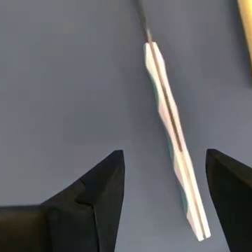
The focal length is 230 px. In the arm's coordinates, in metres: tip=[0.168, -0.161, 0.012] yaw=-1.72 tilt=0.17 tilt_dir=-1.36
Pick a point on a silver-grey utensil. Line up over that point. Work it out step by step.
Silver-grey utensil: at (173, 140)
Where the gripper would land: (153, 146)
Offset right in the picture ≈ 0.012 m
Offset up in the picture ≈ 0.004 m
Picture right, in the arm's axes = (cos(yaw), sin(yaw)) = (cos(-1.72), sin(-1.72)) = (-0.149, -0.989)
Picture up, in the arm's axes = (-sin(yaw), cos(yaw)) = (0.989, -0.149)
Move = offset right · picture right + offset up · picture up = 0.012 · (-0.149, -0.989) + 0.004 · (0.989, -0.149) = (0.002, -0.012) m
Target = tip + move = (0.168, -0.161) + (0.002, -0.012) = (0.170, -0.173) m
Length of the move = √(0.002² + (-0.012)²) = 0.012 m
Lined up before the move (within 0.02 m)? 0.012 < 0.02, so yes
